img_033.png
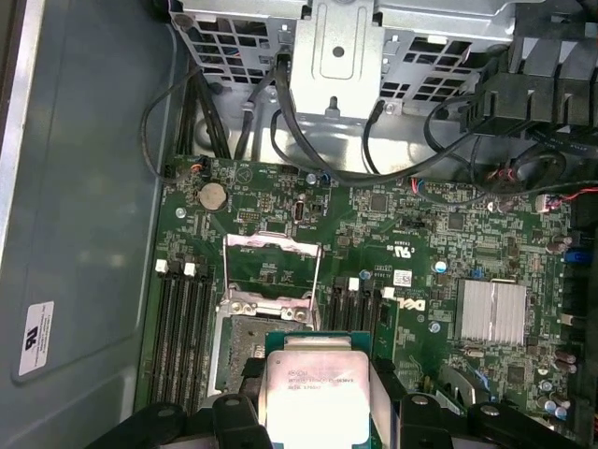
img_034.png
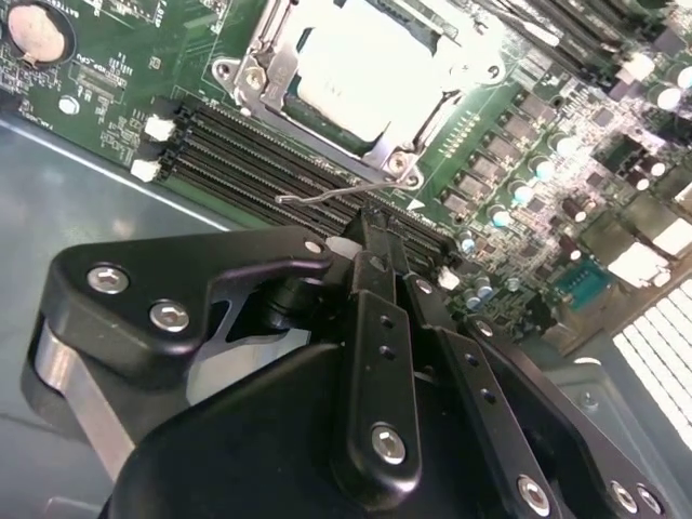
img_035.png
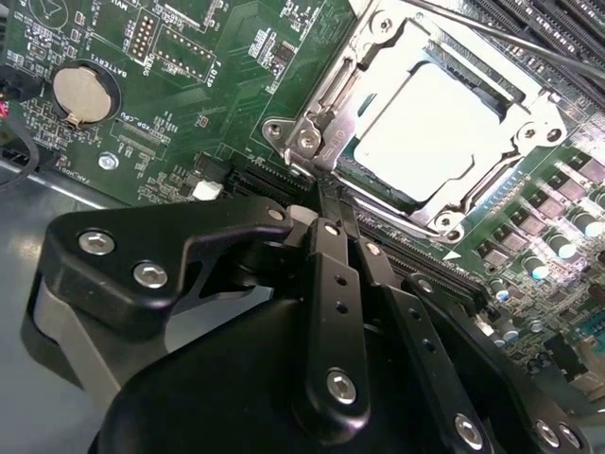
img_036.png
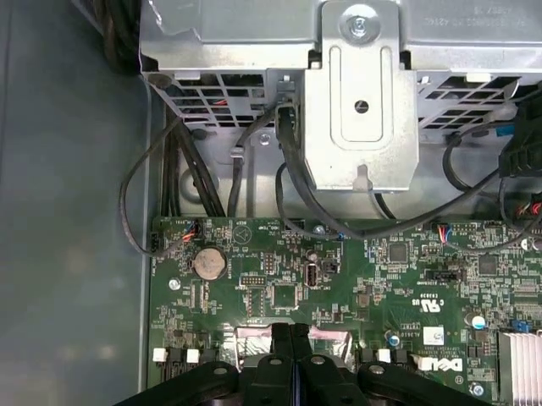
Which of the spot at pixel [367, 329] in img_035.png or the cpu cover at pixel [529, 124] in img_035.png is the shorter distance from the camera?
Between the spot at pixel [367, 329] in img_035.png and the cpu cover at pixel [529, 124] in img_035.png, the one that comes first in depth is the spot at pixel [367, 329] in img_035.png.

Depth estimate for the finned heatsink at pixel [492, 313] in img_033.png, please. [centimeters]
The z-distance from the camera to the finned heatsink at pixel [492, 313] in img_033.png is 25.9 centimeters.

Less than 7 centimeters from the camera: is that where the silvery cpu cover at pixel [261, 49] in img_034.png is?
No.

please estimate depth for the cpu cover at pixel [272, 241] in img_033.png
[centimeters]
The camera sees the cpu cover at pixel [272, 241] in img_033.png at a depth of 23.1 centimeters.

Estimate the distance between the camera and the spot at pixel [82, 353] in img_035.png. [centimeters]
The camera's distance to the spot at pixel [82, 353] in img_035.png comes out to 6.6 centimeters.

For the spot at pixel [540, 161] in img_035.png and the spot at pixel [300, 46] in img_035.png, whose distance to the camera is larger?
Given the spot at pixel [540, 161] in img_035.png and the spot at pixel [300, 46] in img_035.png, the farther one from the lens is the spot at pixel [540, 161] in img_035.png.

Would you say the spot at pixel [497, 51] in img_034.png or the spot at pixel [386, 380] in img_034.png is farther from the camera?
Of the spot at pixel [497, 51] in img_034.png and the spot at pixel [386, 380] in img_034.png, the one with the larger depth is the spot at pixel [497, 51] in img_034.png.

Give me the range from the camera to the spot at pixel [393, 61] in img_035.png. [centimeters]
The distance between the lens and the spot at pixel [393, 61] in img_035.png is 12.5 centimeters.

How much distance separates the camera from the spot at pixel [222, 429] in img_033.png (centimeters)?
The spot at pixel [222, 429] in img_033.png appears at a camera distance of 9.3 centimeters.

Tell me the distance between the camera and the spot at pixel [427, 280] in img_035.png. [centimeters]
The z-distance from the camera to the spot at pixel [427, 280] in img_035.png is 12.3 centimeters.

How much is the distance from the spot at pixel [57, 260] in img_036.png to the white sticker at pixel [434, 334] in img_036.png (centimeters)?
The distance from the spot at pixel [57, 260] in img_036.png to the white sticker at pixel [434, 334] in img_036.png is 21.5 centimeters.

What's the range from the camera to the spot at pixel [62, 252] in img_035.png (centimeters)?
From where the picture was taken, the spot at pixel [62, 252] in img_035.png is about 6.5 centimeters away.

